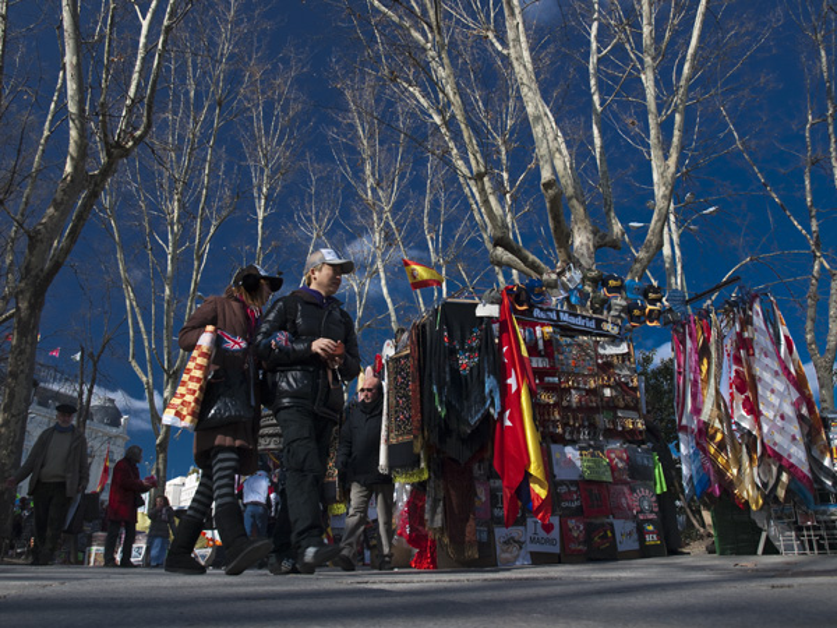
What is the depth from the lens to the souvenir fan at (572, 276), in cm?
878.1
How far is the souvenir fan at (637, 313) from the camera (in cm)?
835.2
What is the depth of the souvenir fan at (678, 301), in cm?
817.2
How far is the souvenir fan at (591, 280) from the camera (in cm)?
885.2
